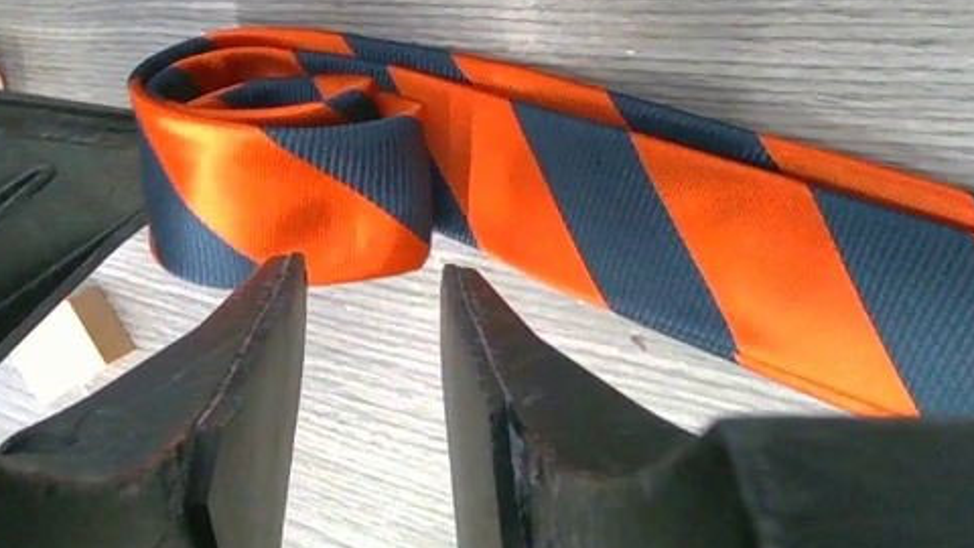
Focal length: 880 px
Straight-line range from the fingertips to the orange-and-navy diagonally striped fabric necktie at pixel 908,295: 88mm.
